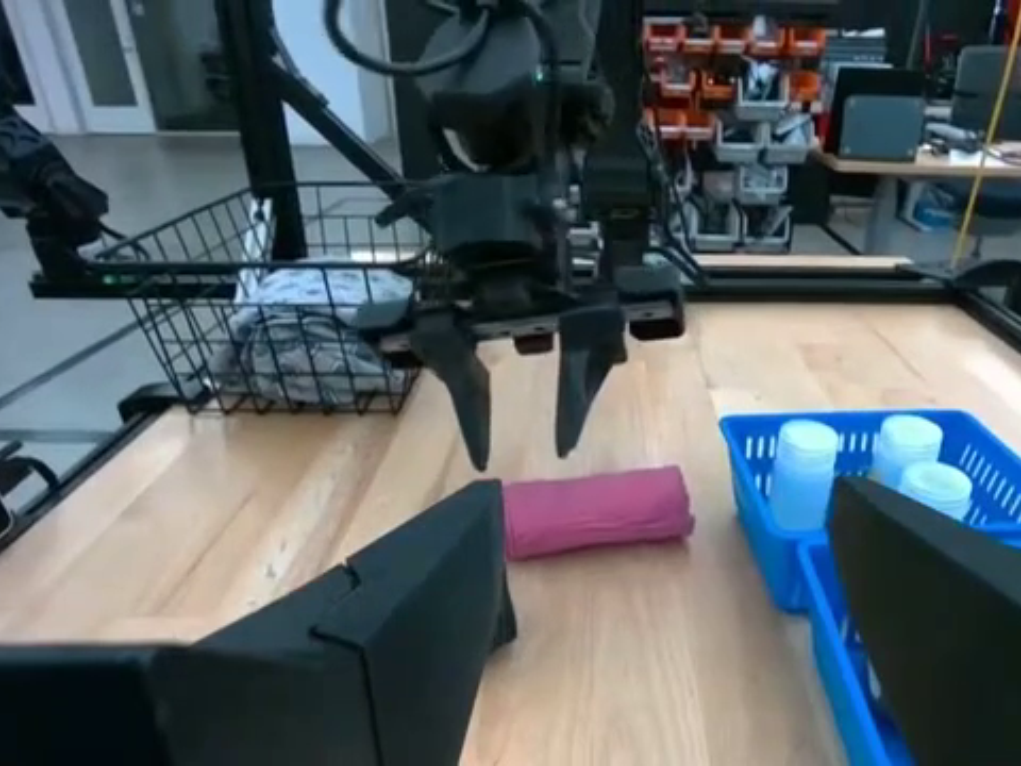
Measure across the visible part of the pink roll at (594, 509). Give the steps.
True size: about 3.9 cm
Endpoints: (590, 476), (599, 546)
Size in the image = sqrt((599 - 590)^2 + (546 - 476)^2) = 71 px
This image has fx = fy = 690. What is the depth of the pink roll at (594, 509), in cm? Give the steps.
Distance = focal length * true size / size in the image = 690 * 3.9 / 71 = 37.9 cm
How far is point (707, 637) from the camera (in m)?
0.331
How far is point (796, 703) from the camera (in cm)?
29.7
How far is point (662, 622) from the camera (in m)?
0.339
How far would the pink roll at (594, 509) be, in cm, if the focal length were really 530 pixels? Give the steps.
Distance = focal length * true size / size in the image = 530 * 3.9 / 71 = 29.1 cm
